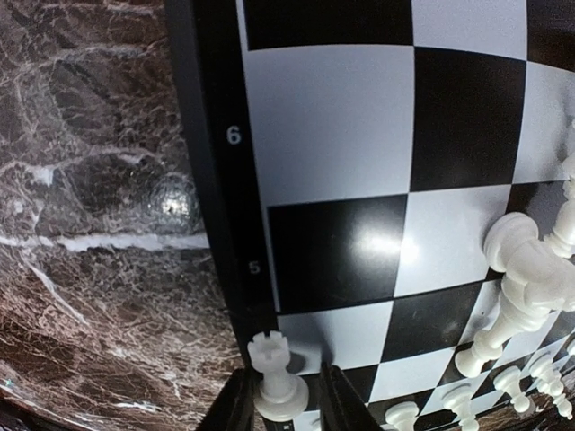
The distance separating the board at pixel (x=332, y=135) and the upright white rook at pixel (x=273, y=370) is roughly 6.4 cm.
The distance between the lens and the upright white rook at pixel (x=273, y=370) is 8.0 cm.
The 3D distance between the surface at (x=402, y=339) and the surface at (x=319, y=68) comes to 8.4 cm.
distance from the surface at (x=252, y=294) to the surface at (x=372, y=387) is roughly 6.9 cm
Looking at the surface at (x=372, y=387) and the surface at (x=518, y=325), the one further back is the surface at (x=372, y=387).
The distance between the lens and the board at pixel (x=332, y=135) is 5.8 cm.
Of the surface at (x=252, y=294) and the surface at (x=319, y=68), the lower depth value goes to the surface at (x=319, y=68).
